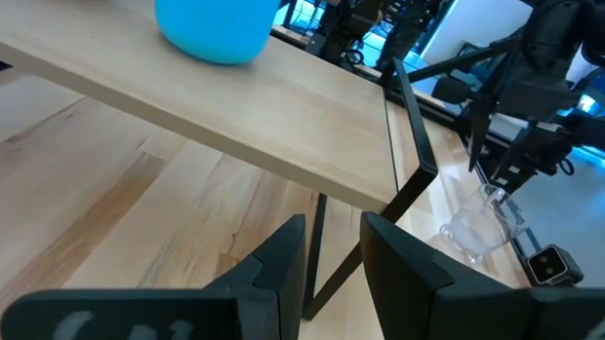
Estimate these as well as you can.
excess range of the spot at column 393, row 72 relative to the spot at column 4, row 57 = 6.1 inches
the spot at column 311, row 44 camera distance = 31.2 inches
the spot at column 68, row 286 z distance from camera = 8.8 inches
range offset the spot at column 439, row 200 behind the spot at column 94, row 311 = 18.7 inches
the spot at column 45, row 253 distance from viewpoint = 9.2 inches
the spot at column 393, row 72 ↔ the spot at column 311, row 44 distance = 20.5 inches
